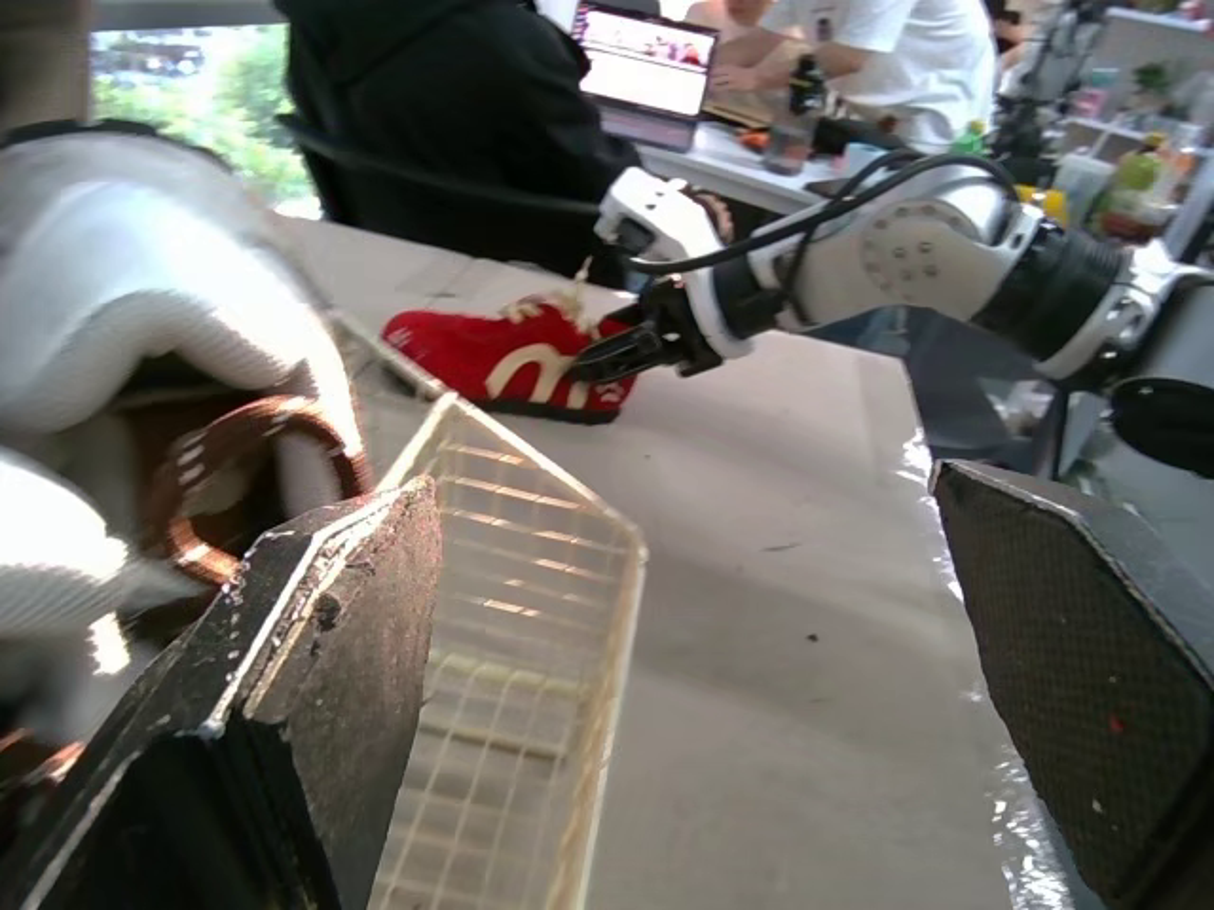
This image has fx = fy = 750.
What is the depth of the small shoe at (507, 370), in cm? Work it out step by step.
True size: about 6.6 cm
Edges: (501, 412), (517, 302)
Size in pixels = sqrt((517 - 501)^2 + (412 - 302)^2) = 111 px
Depth = focal length * true size / size in pixels = 750 * 6.6 / 111 = 44.6 cm
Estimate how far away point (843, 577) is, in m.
0.392
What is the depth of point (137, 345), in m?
0.087
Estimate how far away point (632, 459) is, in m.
0.445
